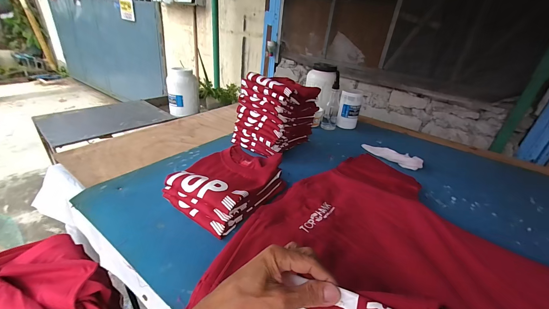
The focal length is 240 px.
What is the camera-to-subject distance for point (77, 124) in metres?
1.021

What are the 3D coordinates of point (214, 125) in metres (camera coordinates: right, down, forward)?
(-0.261, -0.124, 1.051)

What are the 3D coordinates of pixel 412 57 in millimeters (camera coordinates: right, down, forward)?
(754, -530, 1330)

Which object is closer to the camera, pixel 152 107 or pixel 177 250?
pixel 177 250

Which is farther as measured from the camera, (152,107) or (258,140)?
(152,107)

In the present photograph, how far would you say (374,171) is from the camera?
728 mm

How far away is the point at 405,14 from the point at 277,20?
0.791 meters

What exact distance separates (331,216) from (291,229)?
4.39 inches

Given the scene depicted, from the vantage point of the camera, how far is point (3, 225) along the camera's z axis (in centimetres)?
71.2

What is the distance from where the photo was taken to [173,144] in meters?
0.877

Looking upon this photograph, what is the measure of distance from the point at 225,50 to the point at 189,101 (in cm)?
110.3

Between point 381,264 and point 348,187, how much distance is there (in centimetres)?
23.4

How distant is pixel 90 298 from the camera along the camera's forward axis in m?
0.603

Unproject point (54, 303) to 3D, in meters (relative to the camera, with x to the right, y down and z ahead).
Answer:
(-0.505, 0.343, 0.558)

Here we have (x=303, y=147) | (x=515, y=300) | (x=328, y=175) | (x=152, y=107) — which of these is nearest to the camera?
(x=515, y=300)

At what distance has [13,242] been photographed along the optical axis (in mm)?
733

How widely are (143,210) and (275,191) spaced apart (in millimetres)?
312

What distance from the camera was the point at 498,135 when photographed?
115.0 cm

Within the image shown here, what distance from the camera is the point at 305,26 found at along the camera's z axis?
1590mm

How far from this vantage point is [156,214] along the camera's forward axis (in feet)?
1.790

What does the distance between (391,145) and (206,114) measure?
84.6 cm

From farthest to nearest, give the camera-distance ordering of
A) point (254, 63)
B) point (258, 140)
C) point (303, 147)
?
point (254, 63), point (303, 147), point (258, 140)

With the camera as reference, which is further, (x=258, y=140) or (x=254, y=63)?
(x=254, y=63)
